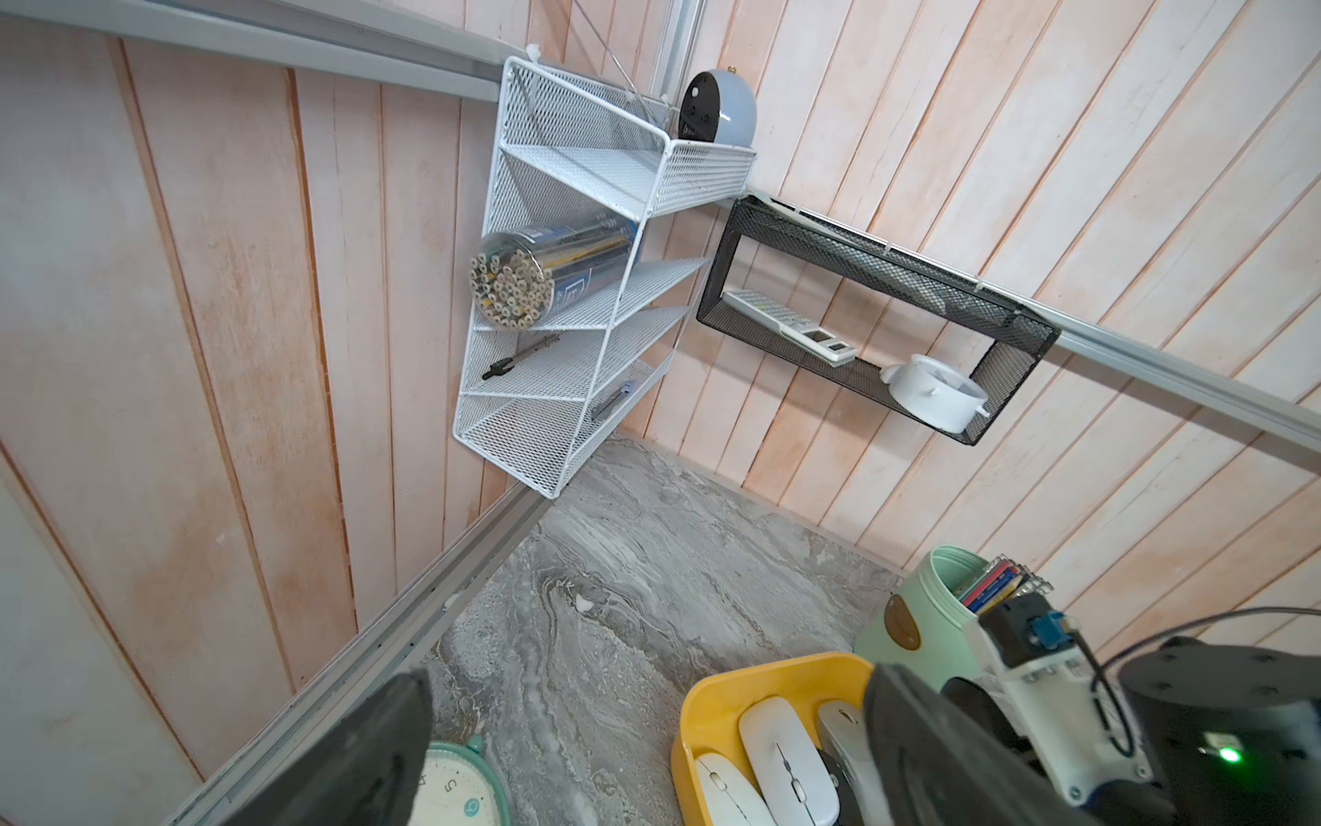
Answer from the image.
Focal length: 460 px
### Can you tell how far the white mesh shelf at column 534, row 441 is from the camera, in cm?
47.7 cm

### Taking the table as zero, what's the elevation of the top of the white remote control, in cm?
26.8 cm

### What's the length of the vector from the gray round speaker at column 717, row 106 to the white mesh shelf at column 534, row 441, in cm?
36.4 cm

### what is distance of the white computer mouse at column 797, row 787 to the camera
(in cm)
37.1 cm

